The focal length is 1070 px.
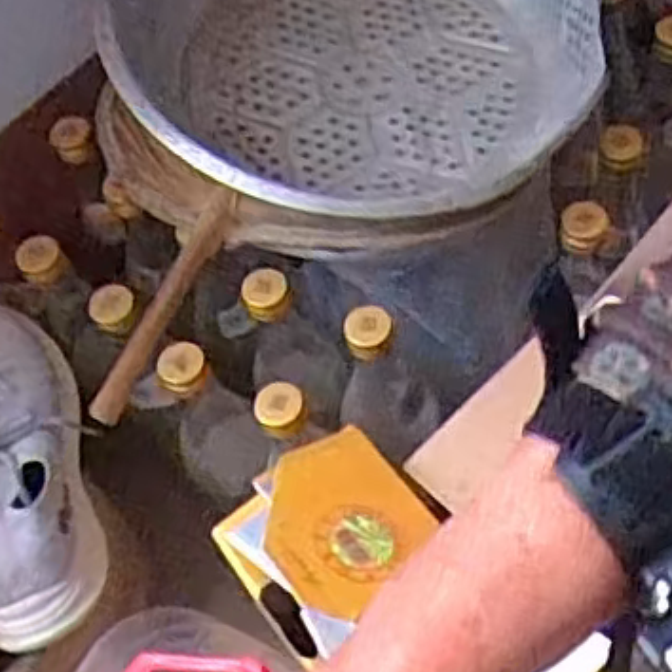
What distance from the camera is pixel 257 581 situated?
568 millimetres

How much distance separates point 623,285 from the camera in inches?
26.33

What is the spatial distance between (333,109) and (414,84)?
59mm

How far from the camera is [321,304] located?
729 mm

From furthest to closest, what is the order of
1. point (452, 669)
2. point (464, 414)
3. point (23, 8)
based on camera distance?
1. point (23, 8)
2. point (464, 414)
3. point (452, 669)

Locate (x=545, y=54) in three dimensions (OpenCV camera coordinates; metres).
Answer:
(0.142, -0.191, 0.711)

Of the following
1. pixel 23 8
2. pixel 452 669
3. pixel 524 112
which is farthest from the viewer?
pixel 23 8

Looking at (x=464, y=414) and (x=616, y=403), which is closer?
(x=616, y=403)

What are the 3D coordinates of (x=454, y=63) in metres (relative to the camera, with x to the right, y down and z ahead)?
(0.082, -0.187, 0.730)

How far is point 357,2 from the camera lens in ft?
2.48

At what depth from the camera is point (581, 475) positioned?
27.8 centimetres

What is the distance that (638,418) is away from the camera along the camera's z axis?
0.28 metres

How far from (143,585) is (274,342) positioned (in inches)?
8.29

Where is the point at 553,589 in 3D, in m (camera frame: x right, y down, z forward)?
(0.057, 0.066, 0.273)

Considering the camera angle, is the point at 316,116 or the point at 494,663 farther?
the point at 316,116

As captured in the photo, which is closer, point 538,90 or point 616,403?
point 616,403

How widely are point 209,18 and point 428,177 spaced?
18.2cm

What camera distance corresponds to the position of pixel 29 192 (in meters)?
0.83

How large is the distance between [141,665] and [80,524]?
158 millimetres

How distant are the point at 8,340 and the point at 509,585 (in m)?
0.53

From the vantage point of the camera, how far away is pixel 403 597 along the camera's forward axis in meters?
0.28

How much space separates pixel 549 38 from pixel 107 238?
1.232ft

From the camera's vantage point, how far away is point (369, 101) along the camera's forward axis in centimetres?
71.5
